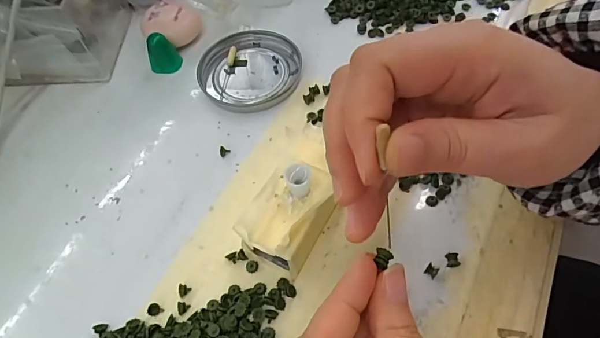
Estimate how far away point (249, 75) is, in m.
0.321
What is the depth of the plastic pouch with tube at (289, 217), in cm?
23.4
